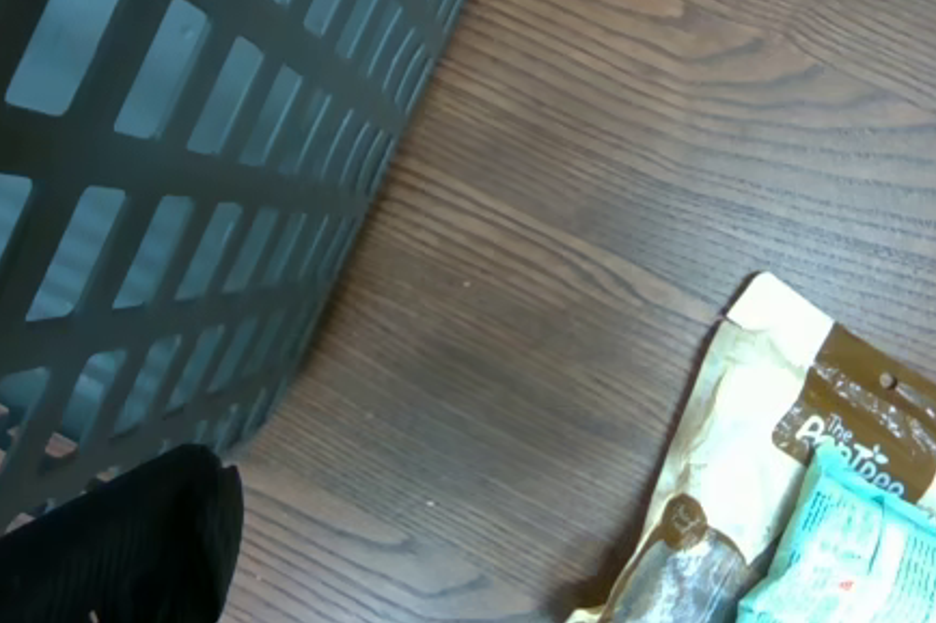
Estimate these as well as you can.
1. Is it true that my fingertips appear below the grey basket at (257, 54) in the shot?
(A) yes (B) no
(A)
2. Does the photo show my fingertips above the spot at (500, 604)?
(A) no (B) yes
(B)
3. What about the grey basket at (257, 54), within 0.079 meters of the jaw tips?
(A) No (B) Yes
(A)
